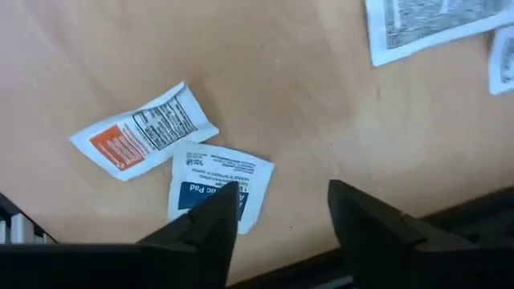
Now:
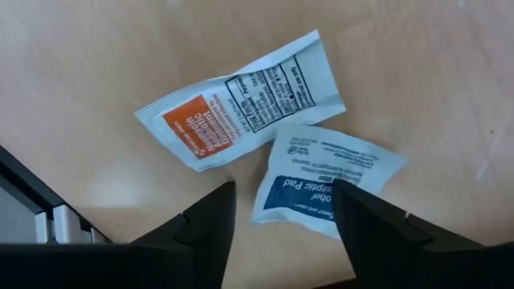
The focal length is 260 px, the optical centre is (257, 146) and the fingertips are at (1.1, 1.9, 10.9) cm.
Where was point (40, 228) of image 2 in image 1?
[1, 234]
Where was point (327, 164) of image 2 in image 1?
[219, 173]
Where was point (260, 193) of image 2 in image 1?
[171, 197]
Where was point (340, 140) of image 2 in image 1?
[223, 153]
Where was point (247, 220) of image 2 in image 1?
[165, 218]
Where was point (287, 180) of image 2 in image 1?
[192, 185]
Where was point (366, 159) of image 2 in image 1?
[247, 166]
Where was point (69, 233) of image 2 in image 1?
[24, 235]
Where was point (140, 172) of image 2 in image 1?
[79, 184]
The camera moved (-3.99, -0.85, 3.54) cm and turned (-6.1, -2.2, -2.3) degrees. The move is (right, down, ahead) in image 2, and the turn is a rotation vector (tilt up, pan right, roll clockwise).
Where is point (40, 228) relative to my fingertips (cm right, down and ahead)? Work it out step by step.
Match in image 1: (1, 234)
Lens distortion: small
Without the rotation = (1, 234) rotated by (6.1, 2.2, 2.3) degrees = (24, 192)
Disparity in y = 192 − 228 = -36 px
Pixels from centre = 192 − 146 = 46 px
Depth = (focal length × move down − pixels from centre × move ahead) ÷ disparity = (260 × (-0.85) − 46 × 3.54) ÷ (-36) = (-221 − 162.84) ÷ (-36) = -383.84 ÷ (-36) = 10.7 cm
Right of the camera ≈ -9.1 cm
Down from the camera ≈ 3.4 cm
From the fingertips = (right, down, depth) − fingertips = (-9.1, 3.4, 10.7) − (1.1, 1.9, 10.9) = (-10.2, 1.5, -0.2) cm
Is that point where the fingertips would close? no
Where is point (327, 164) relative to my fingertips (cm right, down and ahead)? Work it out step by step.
Match in image 1: (219, 173)
Lens distortion: small
Without the rotation = (219, 173) rotated by (6.1, 2.2, 2.3) degrees = (229, 144)
Disparity in x = 229 − 327 = -98 px
Pixels from centre = 229 − 257 = -28 px
Depth = (focal length × move right − pixels from centre × move ahead) ÷ disparity = (260 × (-3.99) − (-28) × 3.54) ÷ (-98) = (-1037.4 − (-99.12)) ÷ (-98) = -938.28 ÷ (-98) = 9.6 cm
Right of the camera = (x − centre x) × depth ÷ focal length = (327 − 257) × 9.6 ÷ 260 = 2.6 cm
Down from the camera = (y − centre y) × depth ÷ focal length = (164 − 146) × 9.6 ÷ 260 = 0.7 cm
From the fingertips = (right, down, depth) − fingertips = (2.6, 0.7, 9.6) − (1.1, 1.9, 10.9) = (1.5, -1.2, -1.3) cm
Is that point where the fingertips would close? maybe
